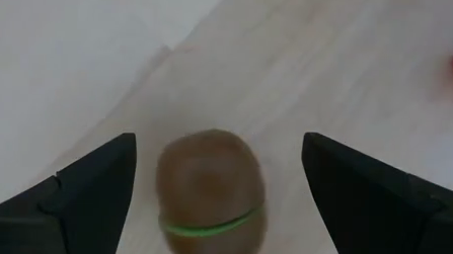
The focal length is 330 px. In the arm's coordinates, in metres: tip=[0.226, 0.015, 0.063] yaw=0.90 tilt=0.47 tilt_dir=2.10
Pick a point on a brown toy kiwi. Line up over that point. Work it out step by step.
Brown toy kiwi: at (209, 177)
Going straight down, the gripper lands at: (188, 139)
Offset right in the image ≈ 0.002 m
Offset up in the image ≈ -0.014 m
Image right, in the arm's axes = (cos(yaw), sin(yaw)) = (cos(0.90), sin(0.90)) = (0.622, 0.783)
Image up, in the arm's axes = (-sin(yaw), cos(yaw)) = (-0.783, 0.622)
Move = offset right × image right + offset up × image up = 0.002 × (0.622, 0.783) + (-0.014) × (-0.783, 0.622) = (0.012, -0.007) m
Goal = tip + move = (0.226, 0.015) + (0.012, -0.007) = (0.238, 0.008) m
Distance to move = √(0.012² + (-0.007)²) = 0.014 m
Lined up before moving (within 0.02 m)? 0.014 < 0.02, so yes
